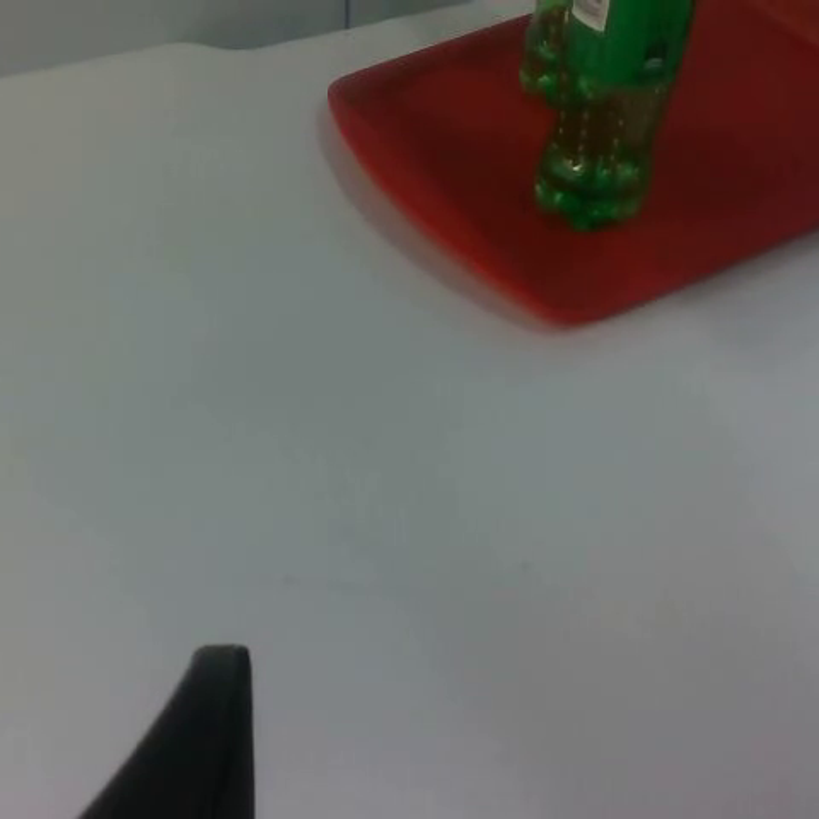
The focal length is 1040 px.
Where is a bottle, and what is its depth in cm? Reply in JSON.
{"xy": [623, 43], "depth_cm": 50.5}
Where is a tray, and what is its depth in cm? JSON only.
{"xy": [441, 127], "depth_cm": 66.3}
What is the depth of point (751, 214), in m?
0.600
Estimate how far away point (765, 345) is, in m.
0.539
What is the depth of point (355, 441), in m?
0.505
